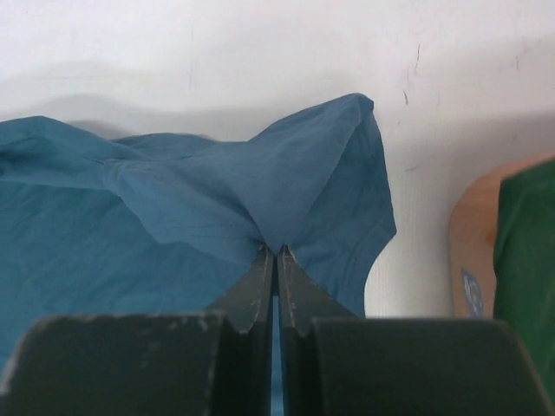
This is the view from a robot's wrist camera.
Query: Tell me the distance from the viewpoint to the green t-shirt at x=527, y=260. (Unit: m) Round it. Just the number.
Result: 0.15
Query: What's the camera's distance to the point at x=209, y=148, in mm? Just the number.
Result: 342
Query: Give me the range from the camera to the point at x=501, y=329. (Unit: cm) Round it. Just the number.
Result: 3
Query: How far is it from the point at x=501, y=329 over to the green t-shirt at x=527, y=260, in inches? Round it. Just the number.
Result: 6
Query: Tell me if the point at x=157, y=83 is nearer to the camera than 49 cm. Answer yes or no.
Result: Yes.
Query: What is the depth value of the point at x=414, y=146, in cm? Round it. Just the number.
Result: 33
